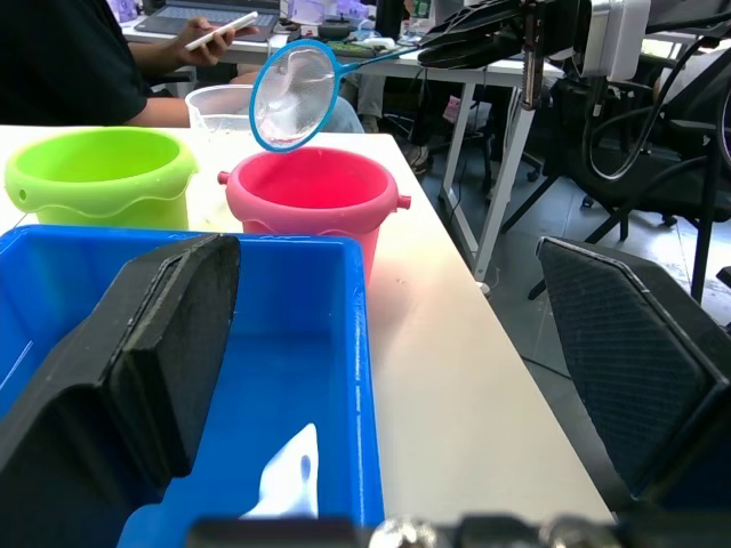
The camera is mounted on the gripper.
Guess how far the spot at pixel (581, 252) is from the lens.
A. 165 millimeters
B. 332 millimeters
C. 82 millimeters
C
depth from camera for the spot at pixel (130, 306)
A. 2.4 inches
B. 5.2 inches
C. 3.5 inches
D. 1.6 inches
A
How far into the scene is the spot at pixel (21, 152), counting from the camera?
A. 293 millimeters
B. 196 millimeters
A
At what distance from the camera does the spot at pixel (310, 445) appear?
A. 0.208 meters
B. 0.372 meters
A
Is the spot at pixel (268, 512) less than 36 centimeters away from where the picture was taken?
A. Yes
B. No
A
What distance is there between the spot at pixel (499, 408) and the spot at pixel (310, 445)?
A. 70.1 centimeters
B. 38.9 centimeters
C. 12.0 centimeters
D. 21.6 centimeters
C
